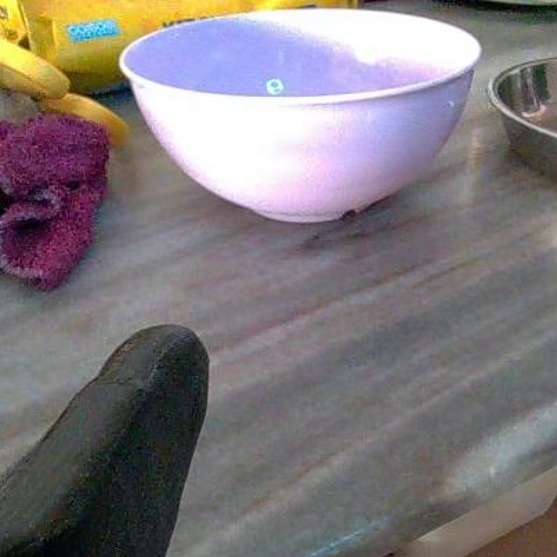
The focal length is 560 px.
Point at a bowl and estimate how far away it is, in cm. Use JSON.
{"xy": [296, 104], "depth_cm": 16.6}
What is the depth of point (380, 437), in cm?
14.9
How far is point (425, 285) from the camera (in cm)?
19.8
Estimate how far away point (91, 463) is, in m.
0.061
